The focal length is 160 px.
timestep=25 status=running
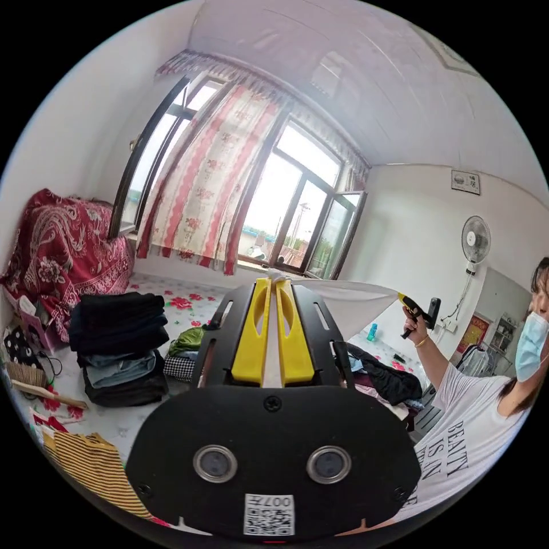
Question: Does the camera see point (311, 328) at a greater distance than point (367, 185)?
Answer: Nope.

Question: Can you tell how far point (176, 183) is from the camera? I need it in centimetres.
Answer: Approximately 118.5 centimetres.

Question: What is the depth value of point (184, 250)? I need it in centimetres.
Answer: Approximately 144.8 centimetres.

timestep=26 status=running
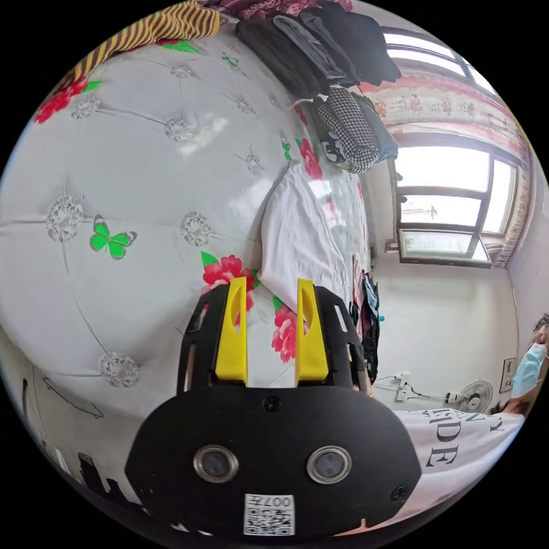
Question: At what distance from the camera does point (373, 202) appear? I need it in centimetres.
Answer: Approximately 155.5 centimetres.

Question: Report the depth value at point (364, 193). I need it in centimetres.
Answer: Approximately 143.4 centimetres.

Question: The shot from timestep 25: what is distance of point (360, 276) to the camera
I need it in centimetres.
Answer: Approximately 210.0 centimetres.

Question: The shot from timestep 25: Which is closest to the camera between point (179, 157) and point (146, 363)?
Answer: Point (146, 363).

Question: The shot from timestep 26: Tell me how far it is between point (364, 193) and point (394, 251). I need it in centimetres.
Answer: Approximately 92.8 centimetres.

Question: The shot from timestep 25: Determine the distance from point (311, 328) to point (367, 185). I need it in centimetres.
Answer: Approximately 287.0 centimetres.

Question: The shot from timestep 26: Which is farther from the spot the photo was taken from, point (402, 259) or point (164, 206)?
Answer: Point (402, 259).

